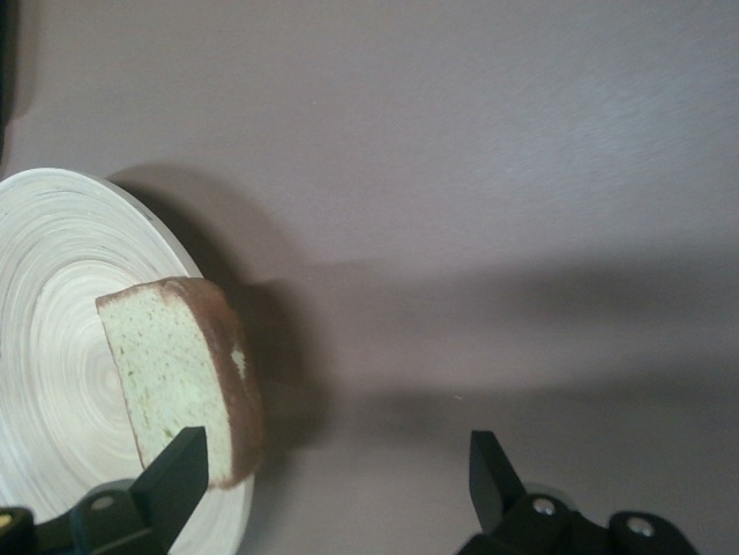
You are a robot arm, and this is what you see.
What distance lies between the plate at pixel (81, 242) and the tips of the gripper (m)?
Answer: 0.242
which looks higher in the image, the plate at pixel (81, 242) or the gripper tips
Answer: the plate at pixel (81, 242)
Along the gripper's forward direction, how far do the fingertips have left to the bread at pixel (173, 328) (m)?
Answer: 0.056
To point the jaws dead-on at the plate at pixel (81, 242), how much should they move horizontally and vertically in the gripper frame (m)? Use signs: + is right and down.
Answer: (-0.183, -0.069)
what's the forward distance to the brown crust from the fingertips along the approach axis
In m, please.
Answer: 0.043
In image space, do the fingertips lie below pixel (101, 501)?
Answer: no
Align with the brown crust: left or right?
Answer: left
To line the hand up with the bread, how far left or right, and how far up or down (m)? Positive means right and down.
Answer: (-0.085, -0.030)
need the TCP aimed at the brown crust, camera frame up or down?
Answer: up
